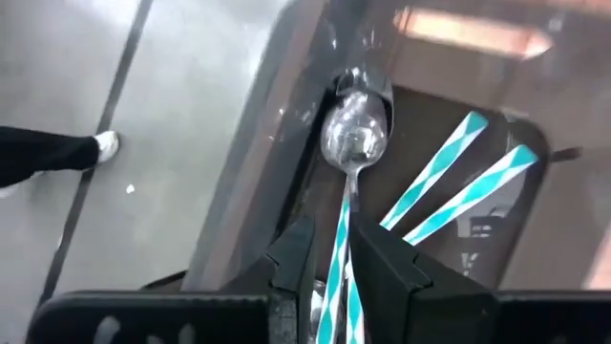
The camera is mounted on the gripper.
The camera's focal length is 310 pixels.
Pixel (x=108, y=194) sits 138.7 centimeters from the camera.
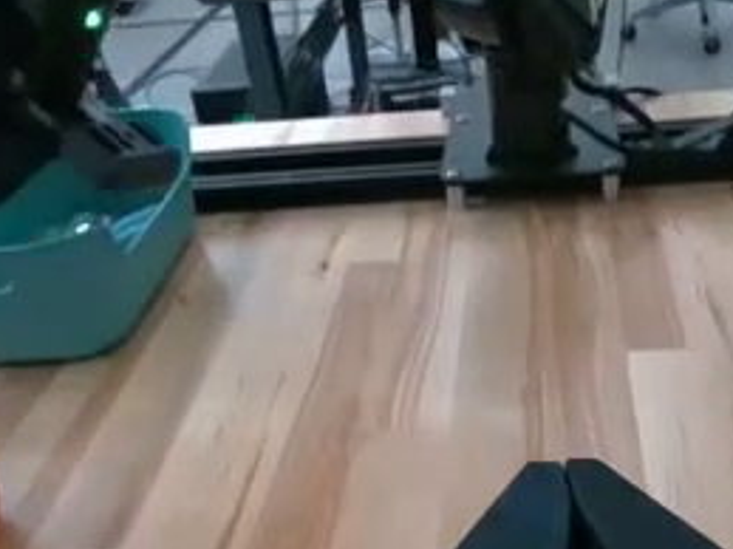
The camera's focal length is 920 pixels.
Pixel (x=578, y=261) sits 54.9 centimeters from the camera.
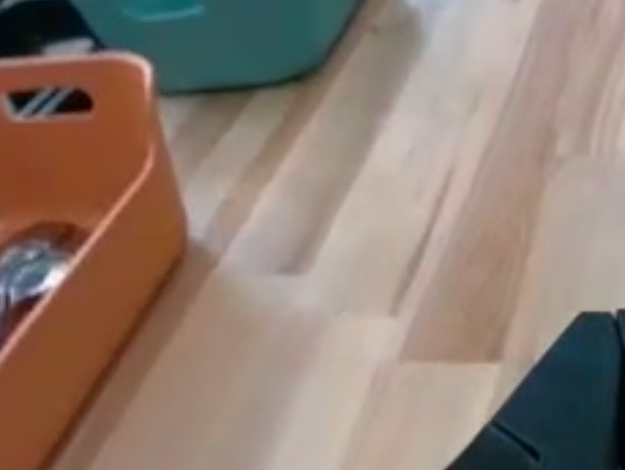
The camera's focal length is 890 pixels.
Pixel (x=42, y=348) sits 31.8 centimeters from the camera.
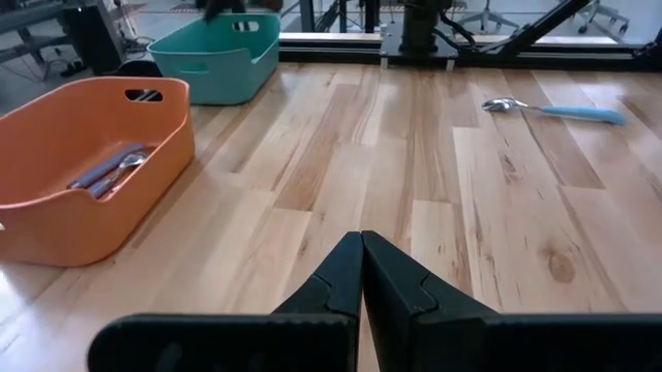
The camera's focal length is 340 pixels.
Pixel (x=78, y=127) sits 36.1 centimeters from the camera.
